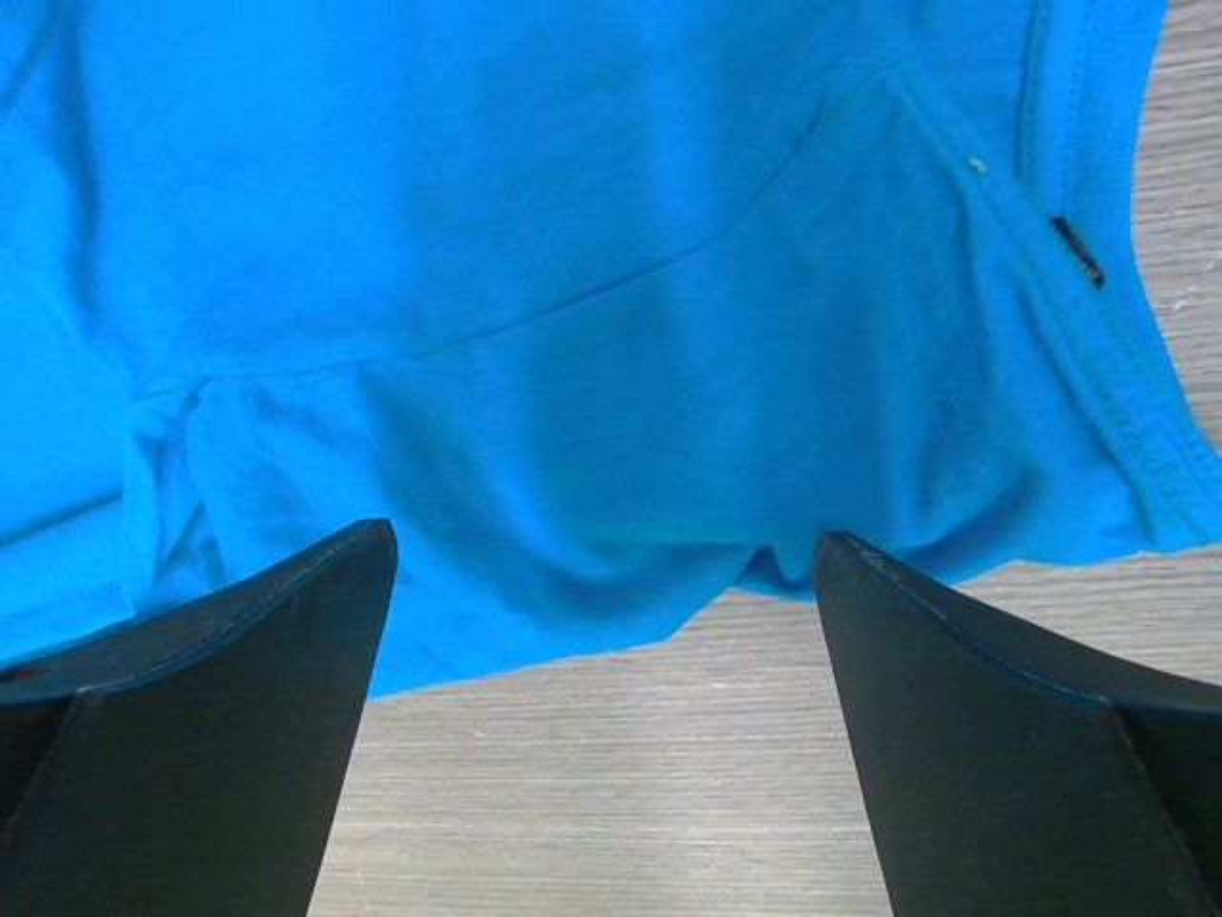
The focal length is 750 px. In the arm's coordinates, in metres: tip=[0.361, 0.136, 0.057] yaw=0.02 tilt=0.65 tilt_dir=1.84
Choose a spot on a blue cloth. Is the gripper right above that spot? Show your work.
Blue cloth: at (631, 297)
Spot straight below the gripper: (626, 501)
Gap right in the picture ≈ 0.000 m
Gap up in the picture ≈ 0.048 m
Picture right, in the arm's axes = (cos(yaw), sin(yaw)) = (cos(0.02), sin(0.02)) = (1.000, 0.020)
Picture up, in the arm's axes = (-sin(yaw), cos(yaw)) = (-0.020, 1.000)
Move = gap right × picture right + gap up × picture up = 0.000 × (1.000, 0.020) + 0.048 × (-0.020, 1.000) = (-0.001, 0.048) m
Goal = tip + move = (0.361, 0.136) + (-0.001, 0.048) = (0.360, 0.184) m
Length of the move = √((-0.001)² + 0.048²) = 0.048 m
Lined up (within 0.02 m)? 0.048 ≥ 0.02, so no
